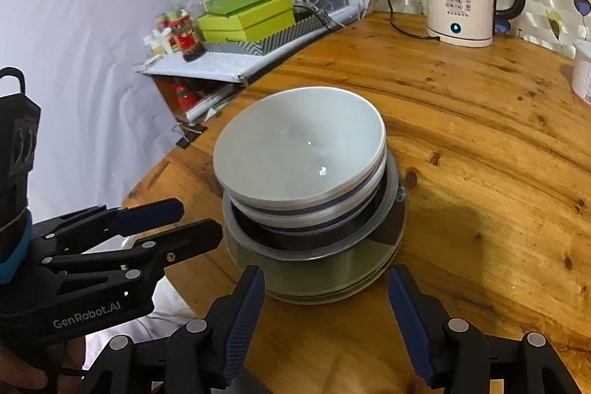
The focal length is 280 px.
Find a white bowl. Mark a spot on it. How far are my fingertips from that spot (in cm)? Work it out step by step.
Where the fingertips would meet: pixel (326, 274), depth ≈ 12.9 cm
White bowl: pixel (300, 147), depth ≈ 19.1 cm
Forward = object depth - fingertip depth = 19.1 - 12.9 = 6.2 cm
Right of the fingertips ≈ -1.7 cm
Down from the fingertips ≈ -7.2 cm
Distance = √(forward² + right² + down²) = √(6.2² + (-1.7)² + (-7.2)²) = 9.7 cm
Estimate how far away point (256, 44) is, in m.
0.51
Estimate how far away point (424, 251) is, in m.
0.21
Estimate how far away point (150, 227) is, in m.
0.17
